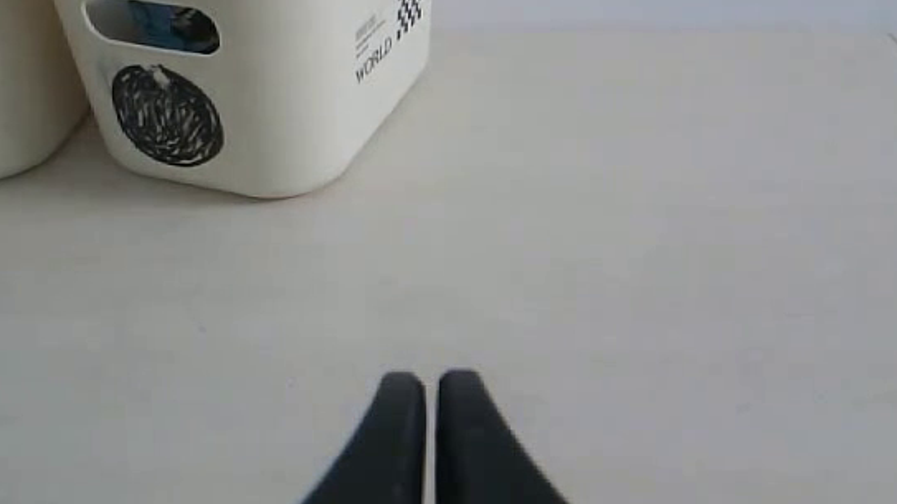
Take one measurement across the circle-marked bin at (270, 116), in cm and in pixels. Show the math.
True size ~ 23.0 cm
Edge pixels: (65, 23), (428, 23)
Size in pixels = 428 - 65 = 363 px
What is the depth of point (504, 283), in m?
0.41
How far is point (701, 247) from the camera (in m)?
0.43
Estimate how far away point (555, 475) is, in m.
0.32
